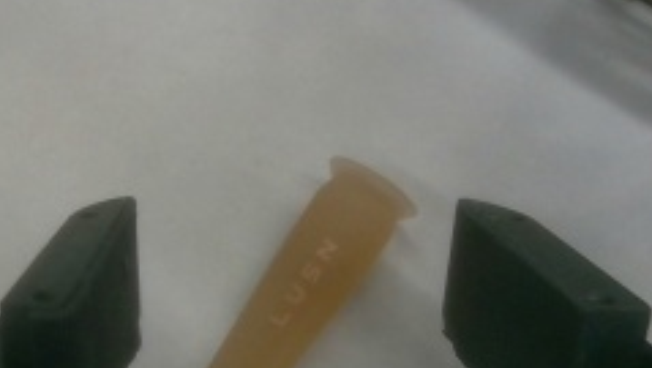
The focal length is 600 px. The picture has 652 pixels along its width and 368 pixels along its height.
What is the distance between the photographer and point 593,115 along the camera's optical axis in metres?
0.15

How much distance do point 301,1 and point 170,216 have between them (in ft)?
0.21

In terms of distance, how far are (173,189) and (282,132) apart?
0.096 ft

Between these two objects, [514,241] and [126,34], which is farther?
[126,34]

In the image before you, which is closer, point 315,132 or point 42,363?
point 42,363

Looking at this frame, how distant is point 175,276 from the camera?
0.433 ft

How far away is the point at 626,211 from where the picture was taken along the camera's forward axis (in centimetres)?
14.1

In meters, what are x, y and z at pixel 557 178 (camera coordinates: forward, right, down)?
(0.142, 0.051, -0.001)

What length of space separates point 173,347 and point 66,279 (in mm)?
64

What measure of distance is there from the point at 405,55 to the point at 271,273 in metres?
0.06

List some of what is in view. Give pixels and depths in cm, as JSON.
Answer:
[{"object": "amber translucent handle", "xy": [304, 293], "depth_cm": 12.8}]

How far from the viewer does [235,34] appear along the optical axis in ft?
0.49

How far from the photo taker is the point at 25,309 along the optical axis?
6.2cm

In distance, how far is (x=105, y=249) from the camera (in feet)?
0.26

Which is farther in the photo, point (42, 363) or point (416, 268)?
point (416, 268)

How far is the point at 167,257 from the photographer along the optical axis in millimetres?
133

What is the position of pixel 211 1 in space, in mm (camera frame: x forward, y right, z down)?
(151, -30, -47)

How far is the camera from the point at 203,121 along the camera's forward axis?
0.14 meters
